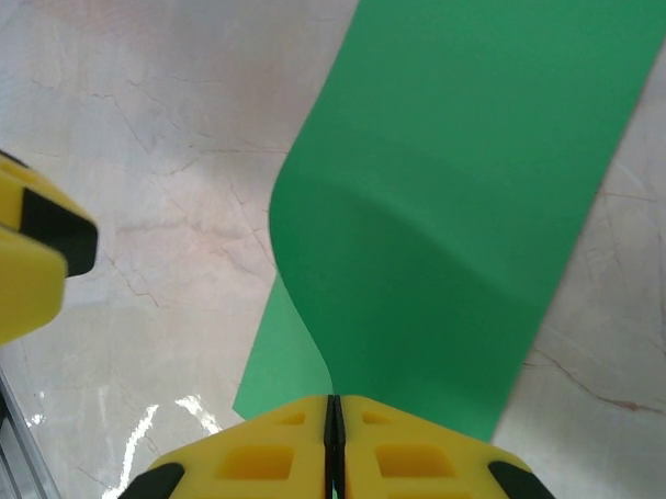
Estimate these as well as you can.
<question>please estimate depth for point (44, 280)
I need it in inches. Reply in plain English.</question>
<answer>Looking through the camera, point (44, 280) is about 3.4 in away.</answer>
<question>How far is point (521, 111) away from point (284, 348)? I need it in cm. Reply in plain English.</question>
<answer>The distance separating point (521, 111) and point (284, 348) is roughly 11.5 cm.</answer>
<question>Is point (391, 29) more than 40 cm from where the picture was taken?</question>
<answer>No.</answer>
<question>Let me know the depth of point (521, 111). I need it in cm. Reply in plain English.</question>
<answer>Point (521, 111) is at a depth of 12.3 cm.</answer>
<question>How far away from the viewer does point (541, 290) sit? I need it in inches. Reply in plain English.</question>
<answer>Along the camera's viewing axis, point (541, 290) is 4.6 in out.</answer>
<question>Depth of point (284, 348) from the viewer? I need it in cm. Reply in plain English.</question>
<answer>Along the camera's viewing axis, point (284, 348) is 16.7 cm out.</answer>
